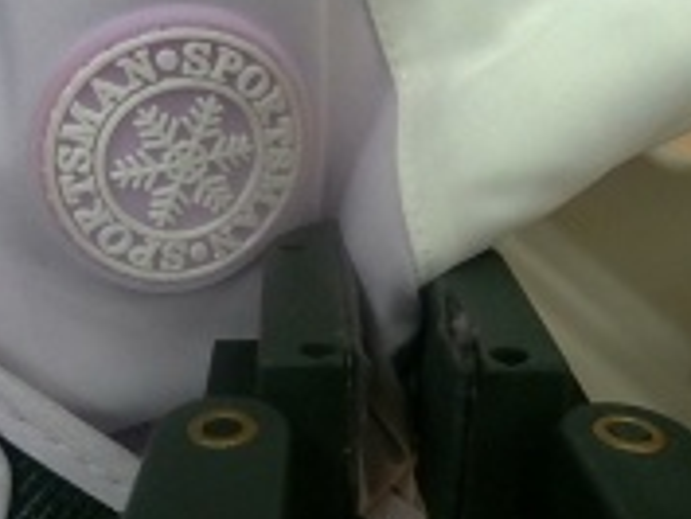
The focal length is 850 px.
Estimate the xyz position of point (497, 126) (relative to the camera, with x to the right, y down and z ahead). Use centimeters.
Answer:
(1.6, -1.4, 9.2)

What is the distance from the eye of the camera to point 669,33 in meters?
0.091

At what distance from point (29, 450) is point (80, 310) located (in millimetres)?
17

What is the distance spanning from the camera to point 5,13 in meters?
0.085

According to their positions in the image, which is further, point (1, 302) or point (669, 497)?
point (1, 302)

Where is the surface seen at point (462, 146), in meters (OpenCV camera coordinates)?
(0.012, -0.012, 0.093)

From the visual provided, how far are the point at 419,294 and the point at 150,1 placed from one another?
42 millimetres

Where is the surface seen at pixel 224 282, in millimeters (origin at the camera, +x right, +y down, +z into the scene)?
(-14, 3, 97)

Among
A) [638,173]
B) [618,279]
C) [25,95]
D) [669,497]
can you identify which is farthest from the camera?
[618,279]

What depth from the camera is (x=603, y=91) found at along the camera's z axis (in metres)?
0.091

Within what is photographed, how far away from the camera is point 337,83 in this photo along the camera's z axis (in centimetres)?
9.4

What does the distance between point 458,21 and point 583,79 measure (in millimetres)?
15

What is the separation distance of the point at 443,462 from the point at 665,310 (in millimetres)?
189

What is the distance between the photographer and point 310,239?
3.80 inches

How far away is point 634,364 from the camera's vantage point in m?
0.249

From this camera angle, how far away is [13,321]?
0.301 feet

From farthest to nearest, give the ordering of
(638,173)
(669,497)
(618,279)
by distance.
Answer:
1. (618,279)
2. (638,173)
3. (669,497)

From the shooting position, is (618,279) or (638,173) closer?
(638,173)

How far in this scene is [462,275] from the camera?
0.094 m

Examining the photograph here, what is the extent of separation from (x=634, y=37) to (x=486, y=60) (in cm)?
1.5

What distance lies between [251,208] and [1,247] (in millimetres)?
28

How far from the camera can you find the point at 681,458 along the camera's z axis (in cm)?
6.8

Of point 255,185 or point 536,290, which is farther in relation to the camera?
point 536,290
